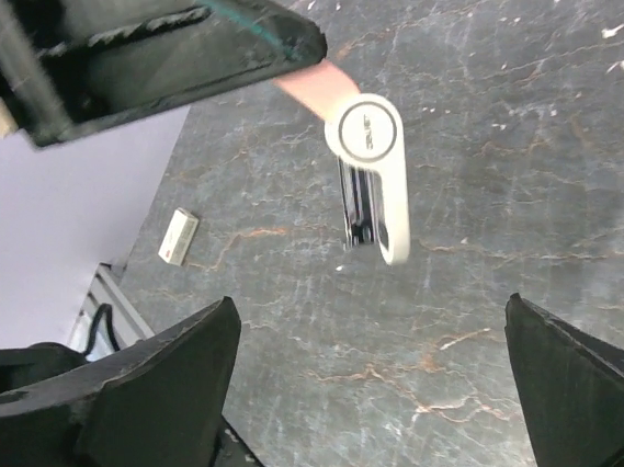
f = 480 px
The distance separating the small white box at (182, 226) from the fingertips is 41.6 cm.
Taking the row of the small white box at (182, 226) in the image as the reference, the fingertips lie below it.
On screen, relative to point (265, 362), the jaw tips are higher.
